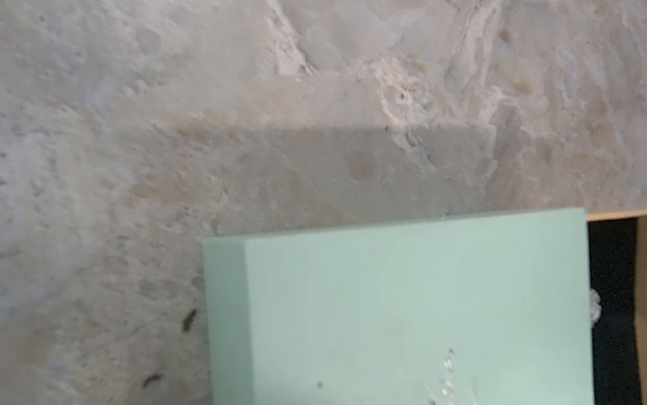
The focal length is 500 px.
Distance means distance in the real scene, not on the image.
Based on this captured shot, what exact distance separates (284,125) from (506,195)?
0.080 m

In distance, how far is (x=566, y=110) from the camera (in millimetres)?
179

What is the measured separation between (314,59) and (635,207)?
14.8 centimetres

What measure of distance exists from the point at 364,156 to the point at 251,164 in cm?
3.3

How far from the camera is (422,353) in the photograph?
0.105 meters

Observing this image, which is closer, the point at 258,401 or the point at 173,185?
the point at 258,401

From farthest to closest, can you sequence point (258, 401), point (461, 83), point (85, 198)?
point (461, 83)
point (85, 198)
point (258, 401)

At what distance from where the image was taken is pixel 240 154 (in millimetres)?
126

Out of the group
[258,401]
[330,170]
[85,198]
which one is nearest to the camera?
[258,401]

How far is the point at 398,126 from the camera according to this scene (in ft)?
0.482

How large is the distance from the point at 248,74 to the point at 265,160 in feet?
0.067

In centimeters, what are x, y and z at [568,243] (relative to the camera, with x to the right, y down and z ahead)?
(6.4, 1.0, 12.5)

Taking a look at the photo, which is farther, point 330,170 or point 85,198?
point 330,170

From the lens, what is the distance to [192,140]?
0.122 m

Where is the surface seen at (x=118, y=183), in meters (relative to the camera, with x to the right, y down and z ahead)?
(-0.044, -0.004, 0.115)

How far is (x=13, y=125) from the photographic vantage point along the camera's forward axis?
0.107m

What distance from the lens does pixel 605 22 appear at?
7.53 inches

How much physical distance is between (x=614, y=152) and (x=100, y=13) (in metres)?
0.181

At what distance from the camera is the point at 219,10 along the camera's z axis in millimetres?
126

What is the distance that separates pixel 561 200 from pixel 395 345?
107 millimetres

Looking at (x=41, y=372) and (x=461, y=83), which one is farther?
(x=461, y=83)

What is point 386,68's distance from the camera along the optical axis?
0.146 m

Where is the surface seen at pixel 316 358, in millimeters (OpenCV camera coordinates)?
(-1, 27, 94)
